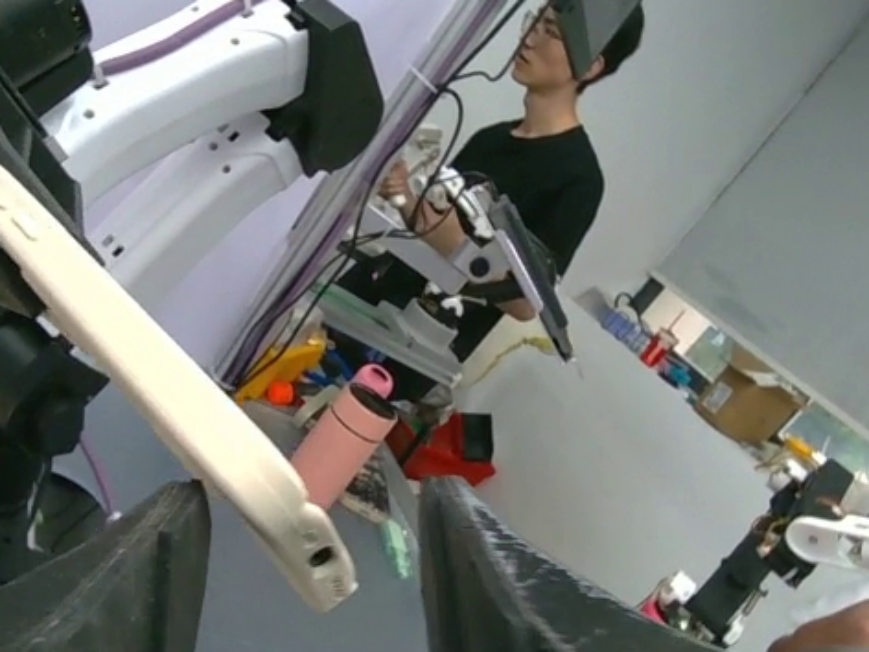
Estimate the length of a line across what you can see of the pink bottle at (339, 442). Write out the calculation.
True size ~ 6.4 cm
Edge pixels: (315, 425), (366, 462)
Apparent size = sqrt((366 - 315)**2 + (462 - 425)**2) = 63 px
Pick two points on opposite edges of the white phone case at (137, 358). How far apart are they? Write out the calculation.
True size ~ 1.3 cm
Edge pixels: (114, 380), (165, 334)
Apparent size = sqrt((165 - 114)**2 + (380 - 334)**2) = 69 px
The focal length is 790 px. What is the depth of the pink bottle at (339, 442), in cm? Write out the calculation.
Depth = focal length * true size / apparent size = 790 * 6.4 / 63 = 80.3 cm
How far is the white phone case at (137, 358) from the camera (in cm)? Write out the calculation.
Depth = focal length * true size / apparent size = 790 * 1.3 / 69 = 14.9 cm
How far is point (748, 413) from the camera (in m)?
2.780
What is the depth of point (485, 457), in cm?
321.4
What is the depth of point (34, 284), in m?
0.171
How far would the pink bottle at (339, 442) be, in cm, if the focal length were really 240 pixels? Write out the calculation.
Depth = focal length * true size / apparent size = 240 * 6.4 / 63 = 24.4 cm
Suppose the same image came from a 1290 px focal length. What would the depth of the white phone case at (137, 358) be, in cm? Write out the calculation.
Depth = focal length * true size / apparent size = 1290 * 1.3 / 69 = 24.3 cm
